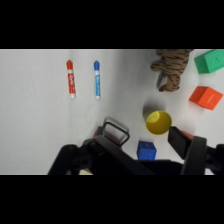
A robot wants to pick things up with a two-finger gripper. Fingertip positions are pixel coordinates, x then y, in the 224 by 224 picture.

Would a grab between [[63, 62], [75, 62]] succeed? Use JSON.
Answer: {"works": false, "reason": "off_balance"}

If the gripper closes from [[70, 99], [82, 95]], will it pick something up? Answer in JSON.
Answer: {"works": false, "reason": "off_balance"}

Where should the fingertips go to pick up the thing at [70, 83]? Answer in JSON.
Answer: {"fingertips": [[66, 80], [77, 79]]}

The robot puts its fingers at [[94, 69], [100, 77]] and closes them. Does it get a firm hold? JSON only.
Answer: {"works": false, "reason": "too_narrow"}

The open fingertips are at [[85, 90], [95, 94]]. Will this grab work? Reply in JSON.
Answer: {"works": false, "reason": "finger_hits_object"}

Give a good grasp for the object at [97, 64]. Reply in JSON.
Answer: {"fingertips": [[92, 81], [102, 80]]}

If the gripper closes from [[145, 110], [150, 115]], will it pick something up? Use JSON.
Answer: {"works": true}

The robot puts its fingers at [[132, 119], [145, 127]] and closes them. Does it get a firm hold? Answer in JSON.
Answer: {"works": false, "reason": "blocked"}

